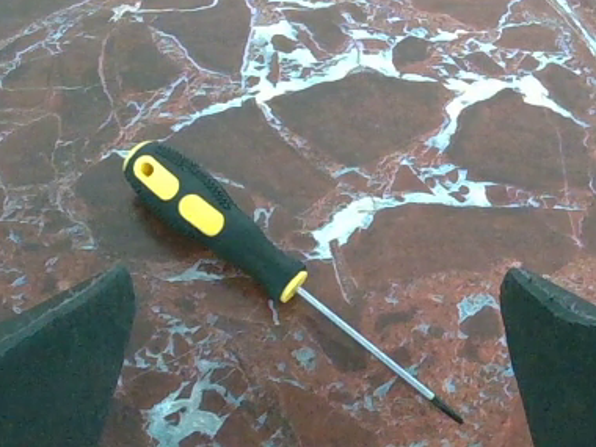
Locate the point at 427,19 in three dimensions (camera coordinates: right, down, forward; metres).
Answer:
(0.071, -0.111, 0.330)

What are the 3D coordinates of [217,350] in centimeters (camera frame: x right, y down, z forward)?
(-2.9, 4.6, 22.4)

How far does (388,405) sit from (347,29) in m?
0.194

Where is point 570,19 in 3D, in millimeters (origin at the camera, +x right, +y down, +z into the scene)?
(156, -117, 341)

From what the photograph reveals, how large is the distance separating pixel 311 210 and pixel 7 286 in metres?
0.120

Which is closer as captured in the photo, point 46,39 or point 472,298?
point 472,298

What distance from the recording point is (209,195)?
23.1 cm

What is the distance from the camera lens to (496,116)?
297 millimetres

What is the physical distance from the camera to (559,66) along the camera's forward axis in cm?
32.0

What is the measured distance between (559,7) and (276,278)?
0.247 meters

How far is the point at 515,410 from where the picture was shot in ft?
0.729

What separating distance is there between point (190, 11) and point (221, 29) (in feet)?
0.067

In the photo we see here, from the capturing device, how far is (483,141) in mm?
287

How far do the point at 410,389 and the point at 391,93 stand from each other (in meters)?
0.145

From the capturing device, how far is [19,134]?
26.5cm

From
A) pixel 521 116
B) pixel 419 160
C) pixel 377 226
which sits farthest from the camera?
pixel 521 116

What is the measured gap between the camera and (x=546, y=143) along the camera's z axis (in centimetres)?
29.1

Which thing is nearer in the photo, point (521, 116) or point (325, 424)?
point (325, 424)

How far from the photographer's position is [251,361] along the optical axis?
224 mm

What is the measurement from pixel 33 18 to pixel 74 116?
0.226ft

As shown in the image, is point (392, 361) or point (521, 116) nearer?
point (392, 361)

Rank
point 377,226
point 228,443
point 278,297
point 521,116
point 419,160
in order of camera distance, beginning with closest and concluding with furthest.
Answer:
point 228,443, point 278,297, point 377,226, point 419,160, point 521,116

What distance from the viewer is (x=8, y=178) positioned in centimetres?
25.3
